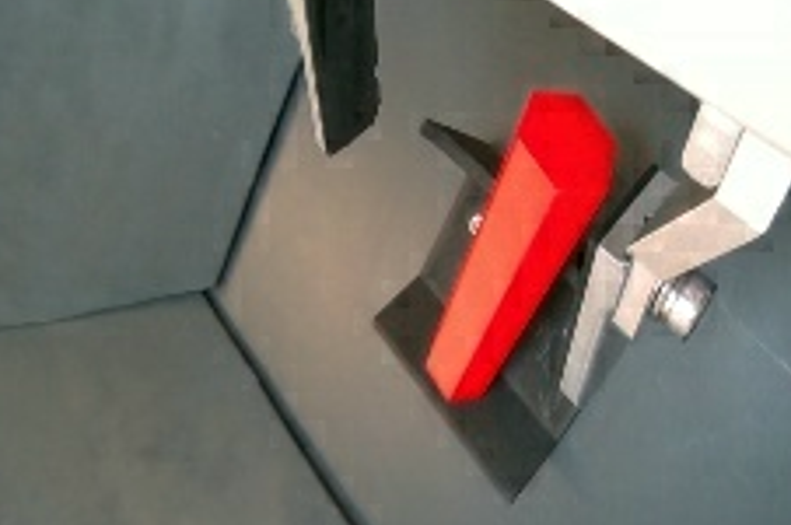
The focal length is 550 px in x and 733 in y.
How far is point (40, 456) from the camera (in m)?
0.425
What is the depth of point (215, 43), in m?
0.389
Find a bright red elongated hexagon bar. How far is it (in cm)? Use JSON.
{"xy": [554, 180], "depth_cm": 19.4}
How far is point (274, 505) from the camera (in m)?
0.411
